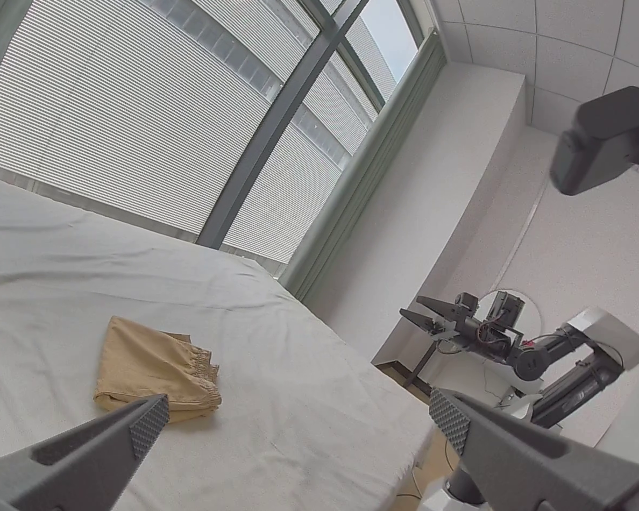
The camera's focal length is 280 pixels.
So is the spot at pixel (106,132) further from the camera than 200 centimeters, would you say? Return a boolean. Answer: false
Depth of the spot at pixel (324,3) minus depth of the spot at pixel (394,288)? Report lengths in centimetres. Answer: -71 centimeters
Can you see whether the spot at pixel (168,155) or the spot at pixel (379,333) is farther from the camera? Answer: the spot at pixel (379,333)
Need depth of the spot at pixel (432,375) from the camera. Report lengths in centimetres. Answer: 247 centimeters
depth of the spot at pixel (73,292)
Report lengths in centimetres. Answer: 53 centimeters
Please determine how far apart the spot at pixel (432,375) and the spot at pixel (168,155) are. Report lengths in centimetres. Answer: 279 centimeters
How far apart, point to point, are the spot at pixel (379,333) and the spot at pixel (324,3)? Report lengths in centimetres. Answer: 243 centimeters
